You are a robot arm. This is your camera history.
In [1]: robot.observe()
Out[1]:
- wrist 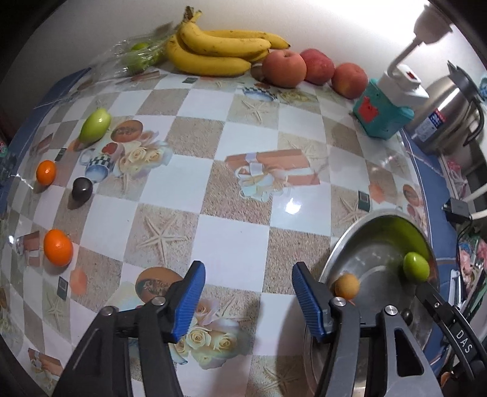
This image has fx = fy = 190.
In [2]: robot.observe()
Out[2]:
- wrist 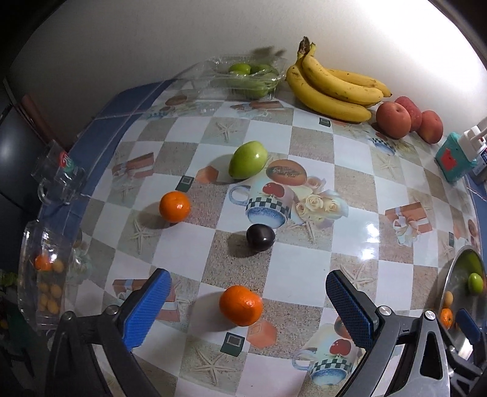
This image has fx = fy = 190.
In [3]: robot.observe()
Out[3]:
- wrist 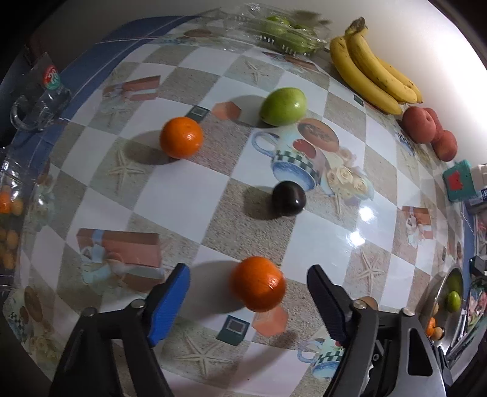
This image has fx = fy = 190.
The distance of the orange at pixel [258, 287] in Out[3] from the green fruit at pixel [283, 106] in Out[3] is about 6.0in.
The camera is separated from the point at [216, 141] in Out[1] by 7.9in.
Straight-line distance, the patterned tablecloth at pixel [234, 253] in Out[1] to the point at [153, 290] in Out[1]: 3.3in.
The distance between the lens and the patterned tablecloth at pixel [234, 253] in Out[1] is 6.5in.
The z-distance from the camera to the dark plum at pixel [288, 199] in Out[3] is 5.5in.
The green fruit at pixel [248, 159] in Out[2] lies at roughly 8.3in from the camera.
